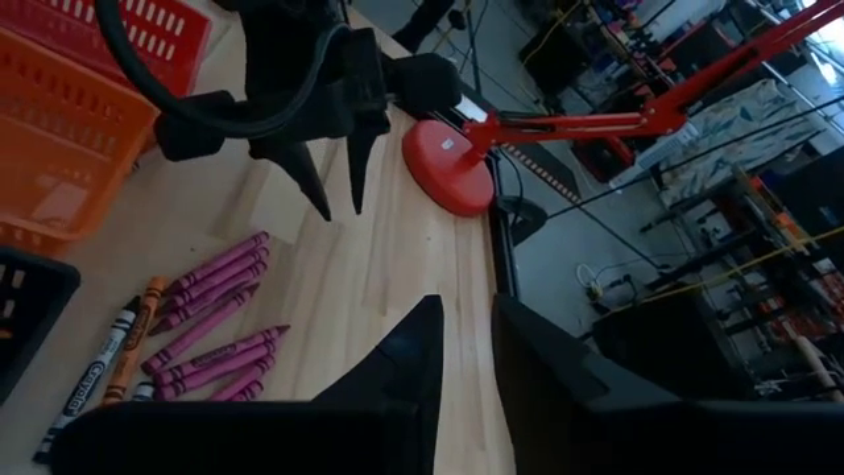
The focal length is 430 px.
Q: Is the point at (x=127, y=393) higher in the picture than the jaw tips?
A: no
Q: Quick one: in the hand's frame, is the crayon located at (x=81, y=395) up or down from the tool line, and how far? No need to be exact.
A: down by 9 cm
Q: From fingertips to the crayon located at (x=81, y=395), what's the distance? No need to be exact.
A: 22 cm
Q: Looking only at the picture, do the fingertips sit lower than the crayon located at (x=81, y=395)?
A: no
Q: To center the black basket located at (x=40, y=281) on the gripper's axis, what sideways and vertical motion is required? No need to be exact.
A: left by 19 cm, down by 3 cm
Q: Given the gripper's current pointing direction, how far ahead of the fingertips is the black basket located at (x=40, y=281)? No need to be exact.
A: 8 cm
